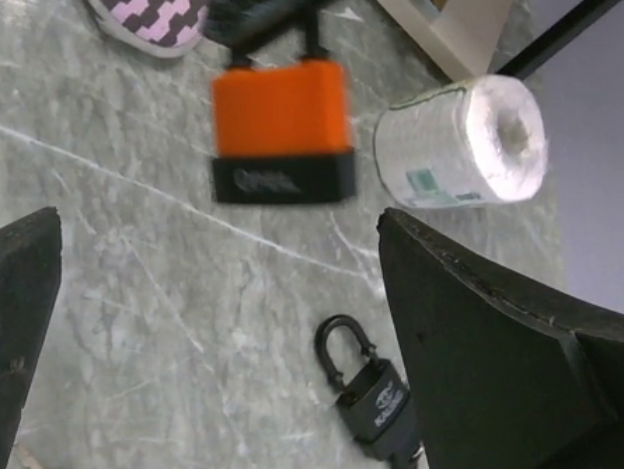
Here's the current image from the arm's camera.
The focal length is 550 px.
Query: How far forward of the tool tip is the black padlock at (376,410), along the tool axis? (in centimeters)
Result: 3.2 centimeters
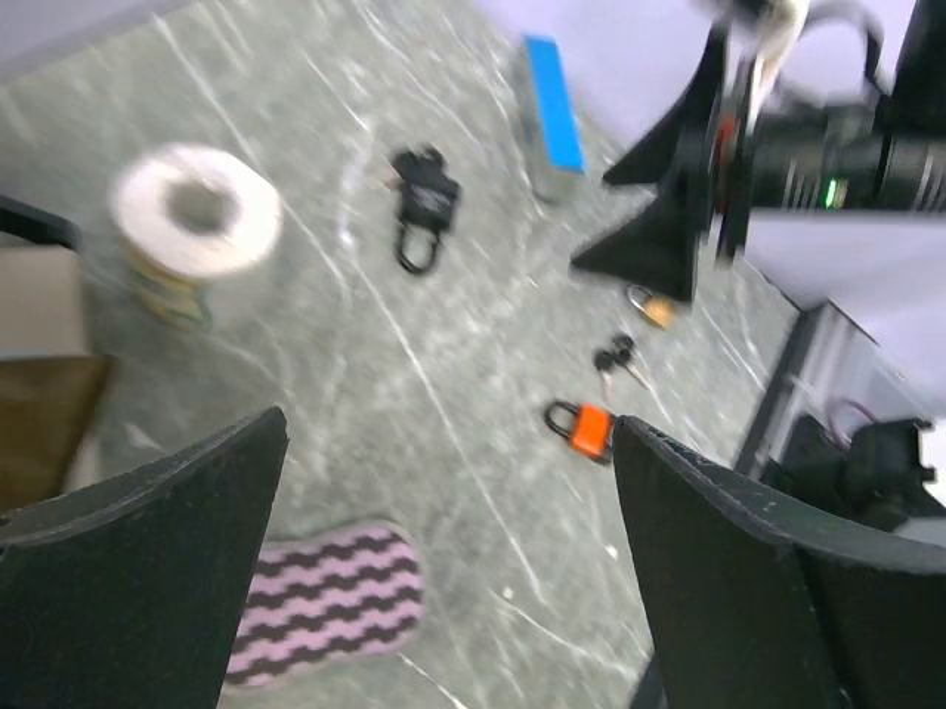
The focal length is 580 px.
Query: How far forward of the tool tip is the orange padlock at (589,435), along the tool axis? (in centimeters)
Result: 19.6 centimeters
